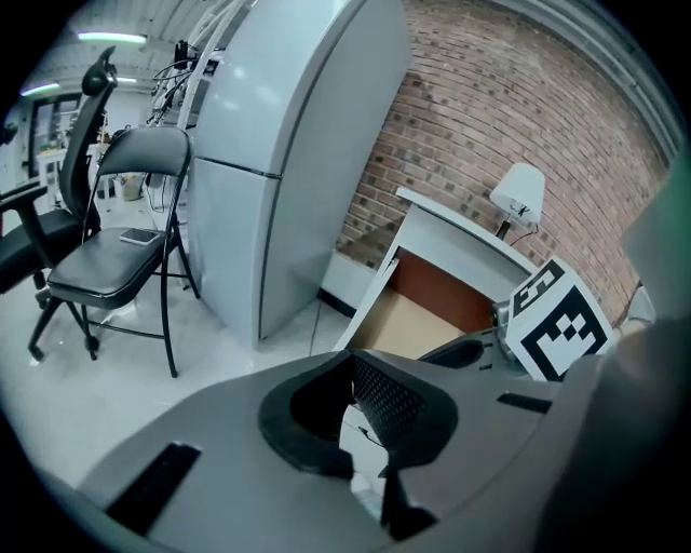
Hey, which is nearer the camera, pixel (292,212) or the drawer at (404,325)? Pretty sure it's the drawer at (404,325).
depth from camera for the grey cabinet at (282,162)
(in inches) The grey cabinet at (282,162) sits about 12.2 in away.
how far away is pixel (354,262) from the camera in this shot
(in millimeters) I'd say 926 mm.
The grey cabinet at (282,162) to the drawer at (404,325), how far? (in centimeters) 45.6 cm or so.
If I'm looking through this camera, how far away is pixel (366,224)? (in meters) 0.838 m, roughly.
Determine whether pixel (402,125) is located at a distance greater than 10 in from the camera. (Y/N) Y
